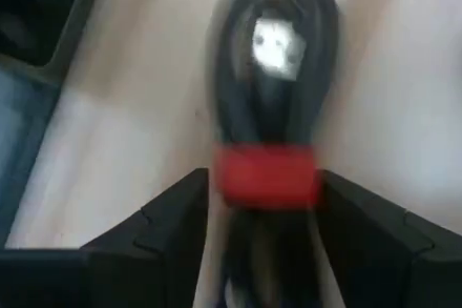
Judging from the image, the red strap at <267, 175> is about 1.1in long.
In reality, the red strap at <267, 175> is 0.7in wide.
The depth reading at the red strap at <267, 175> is 3.5in.
